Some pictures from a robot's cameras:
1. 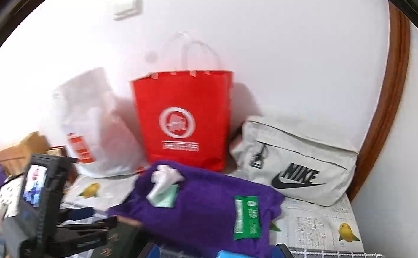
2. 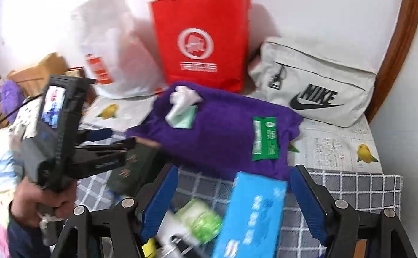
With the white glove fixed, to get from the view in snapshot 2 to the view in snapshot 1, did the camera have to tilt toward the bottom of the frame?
no
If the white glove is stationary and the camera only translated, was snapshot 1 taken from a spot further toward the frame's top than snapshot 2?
yes
